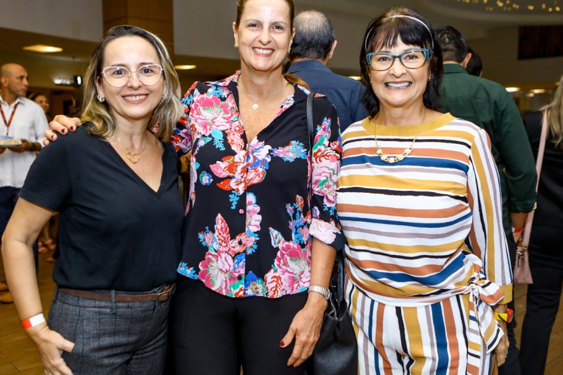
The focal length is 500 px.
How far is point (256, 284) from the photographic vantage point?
1522 mm

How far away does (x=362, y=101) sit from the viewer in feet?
5.90

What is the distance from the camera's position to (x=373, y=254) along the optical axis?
154 cm

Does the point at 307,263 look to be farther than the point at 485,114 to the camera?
No

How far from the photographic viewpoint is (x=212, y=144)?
1563 mm

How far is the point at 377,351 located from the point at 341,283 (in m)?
0.34

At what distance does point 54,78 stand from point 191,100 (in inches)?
446

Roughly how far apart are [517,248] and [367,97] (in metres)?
1.50

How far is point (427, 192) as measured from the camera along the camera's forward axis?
1.47 metres

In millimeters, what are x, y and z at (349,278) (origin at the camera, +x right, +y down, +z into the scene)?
(230, 307, 1694)

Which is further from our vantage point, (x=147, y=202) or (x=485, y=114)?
(x=485, y=114)

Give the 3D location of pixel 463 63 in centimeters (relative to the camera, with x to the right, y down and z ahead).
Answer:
(107, -73, 293)

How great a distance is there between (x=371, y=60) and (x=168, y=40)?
5.84m

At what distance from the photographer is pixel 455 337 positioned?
1.51m

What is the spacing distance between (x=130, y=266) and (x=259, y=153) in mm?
515

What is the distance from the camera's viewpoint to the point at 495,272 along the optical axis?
157 cm

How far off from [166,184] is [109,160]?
0.21m

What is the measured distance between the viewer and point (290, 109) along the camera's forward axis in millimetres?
1621

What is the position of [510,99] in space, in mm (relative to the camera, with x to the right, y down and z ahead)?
(1160, -446, 2545)

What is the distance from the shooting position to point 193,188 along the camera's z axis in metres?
1.58
